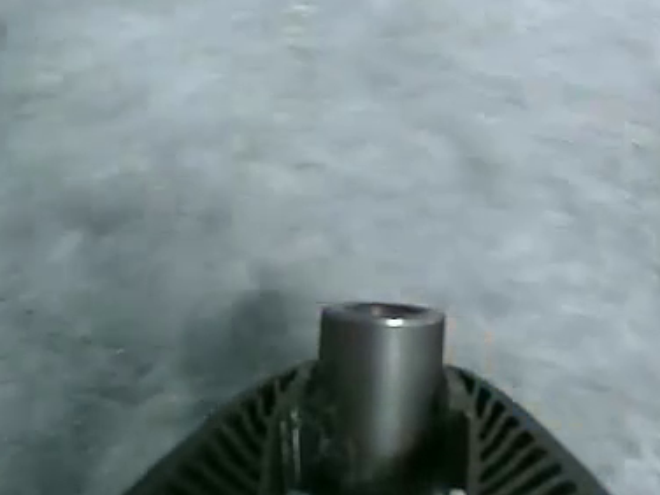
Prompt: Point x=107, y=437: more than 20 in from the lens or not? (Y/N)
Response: N

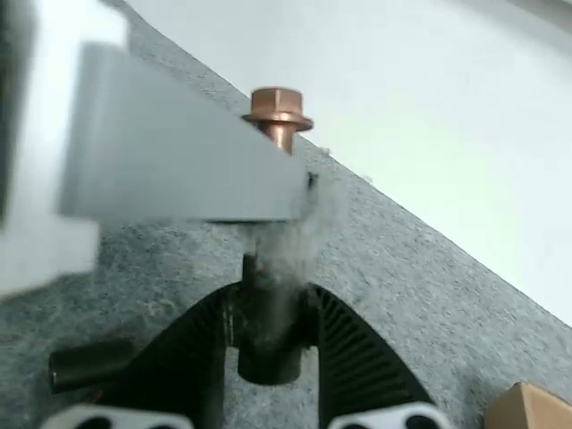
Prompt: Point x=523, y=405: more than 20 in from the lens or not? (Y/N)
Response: N

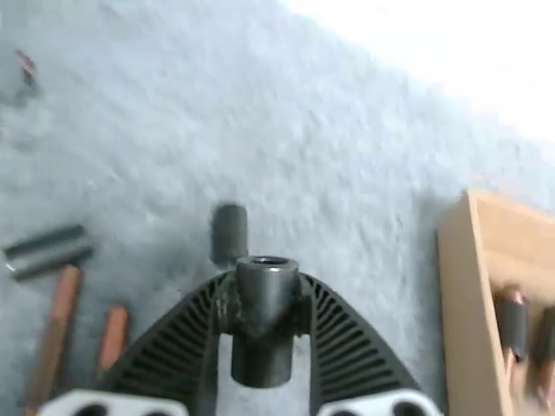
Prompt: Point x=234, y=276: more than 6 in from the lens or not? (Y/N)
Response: N

